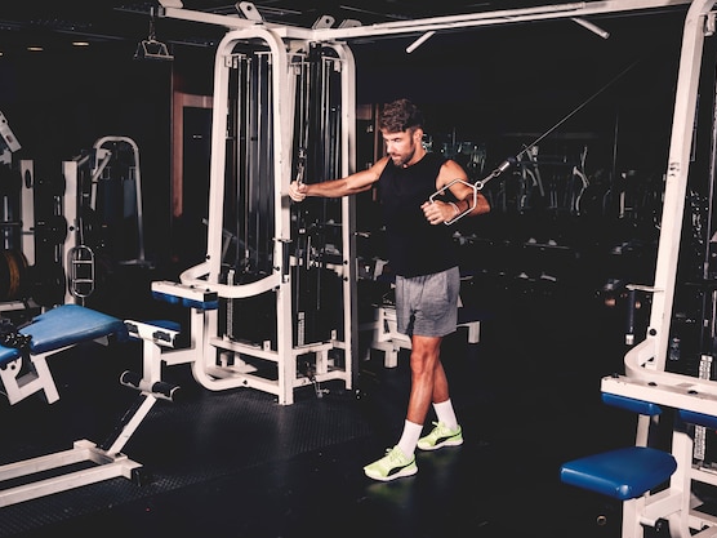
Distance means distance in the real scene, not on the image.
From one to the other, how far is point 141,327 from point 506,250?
534 centimetres

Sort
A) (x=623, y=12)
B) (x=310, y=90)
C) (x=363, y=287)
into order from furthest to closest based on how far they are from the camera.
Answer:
(x=363, y=287) → (x=310, y=90) → (x=623, y=12)

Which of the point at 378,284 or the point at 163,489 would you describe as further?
the point at 378,284

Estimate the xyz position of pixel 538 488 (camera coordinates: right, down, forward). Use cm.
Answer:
(70, 85, 332)

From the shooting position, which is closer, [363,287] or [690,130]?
[690,130]

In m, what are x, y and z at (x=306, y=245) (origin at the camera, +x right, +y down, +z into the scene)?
(-0.27, -0.12, 4.50)

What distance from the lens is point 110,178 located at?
8453 millimetres

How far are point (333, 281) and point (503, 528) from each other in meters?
2.07

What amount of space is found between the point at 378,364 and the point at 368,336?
19 centimetres

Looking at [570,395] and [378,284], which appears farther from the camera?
[378,284]

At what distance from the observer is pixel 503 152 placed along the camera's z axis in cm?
814

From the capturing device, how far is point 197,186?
29.7 ft

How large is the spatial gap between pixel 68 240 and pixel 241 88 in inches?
69.7

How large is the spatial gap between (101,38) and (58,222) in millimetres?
3307

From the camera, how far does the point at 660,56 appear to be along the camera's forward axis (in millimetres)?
7475

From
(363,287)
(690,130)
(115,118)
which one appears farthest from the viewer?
(115,118)

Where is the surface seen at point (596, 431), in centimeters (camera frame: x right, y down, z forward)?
(112, 77, 406)

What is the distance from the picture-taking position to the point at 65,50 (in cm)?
872

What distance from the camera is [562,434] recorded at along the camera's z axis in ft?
13.2

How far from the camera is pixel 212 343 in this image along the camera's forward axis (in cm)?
465

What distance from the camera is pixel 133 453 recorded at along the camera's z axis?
11.7 ft

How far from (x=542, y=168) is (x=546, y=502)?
211 inches

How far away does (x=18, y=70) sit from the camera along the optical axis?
845cm
